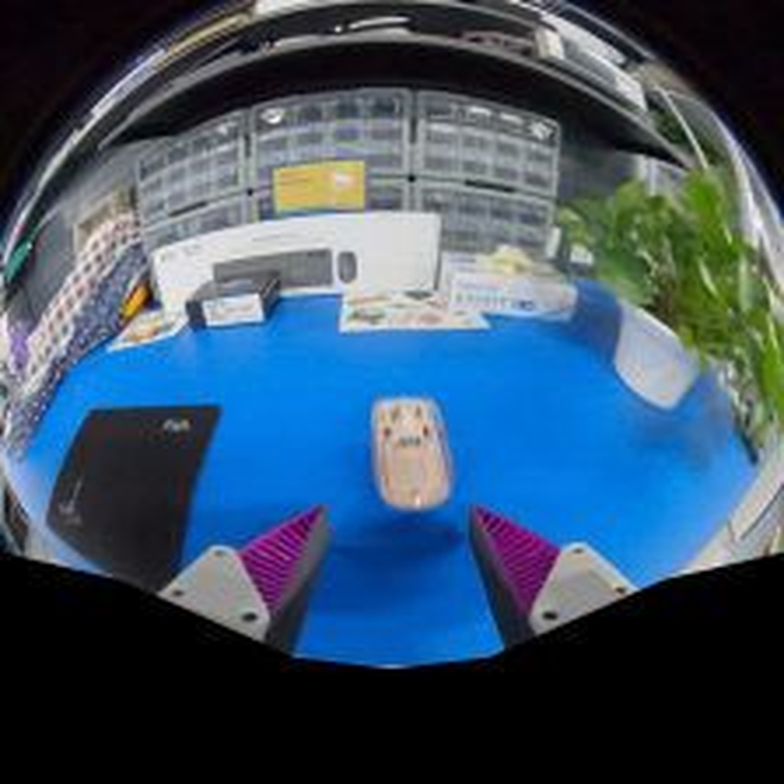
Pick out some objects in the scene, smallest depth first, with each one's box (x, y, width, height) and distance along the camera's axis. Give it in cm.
- beige computer mouse: [371, 399, 84, 112]; 22.0 cm
- yellow card: [273, 161, 95, 56]; 38.2 cm
- small black box: [186, 273, 94, 56]; 39.9 cm
- white blue box: [438, 252, 140, 70]; 42.2 cm
- clear plastic drawer cabinet: [140, 196, 108, 60]; 43.9 cm
- sticker sheet: [108, 312, 81, 38]; 44.7 cm
- clear plastic drawer cabinet: [248, 178, 165, 42]; 45.2 cm
- sticker sheet: [340, 290, 150, 42]; 45.5 cm
- clear plastic drawer cabinet: [413, 182, 140, 80]; 49.3 cm

